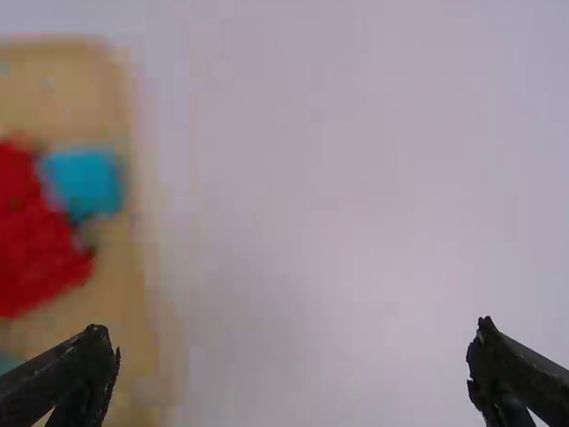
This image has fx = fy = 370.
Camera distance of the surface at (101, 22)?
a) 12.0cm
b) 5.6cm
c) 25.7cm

c

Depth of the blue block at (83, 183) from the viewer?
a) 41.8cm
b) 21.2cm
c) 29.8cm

b

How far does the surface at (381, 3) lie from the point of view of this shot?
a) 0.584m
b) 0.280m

b

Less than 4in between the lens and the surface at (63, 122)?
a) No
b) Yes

a

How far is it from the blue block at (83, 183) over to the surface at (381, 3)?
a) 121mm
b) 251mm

b

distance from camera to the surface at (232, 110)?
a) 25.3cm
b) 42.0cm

a

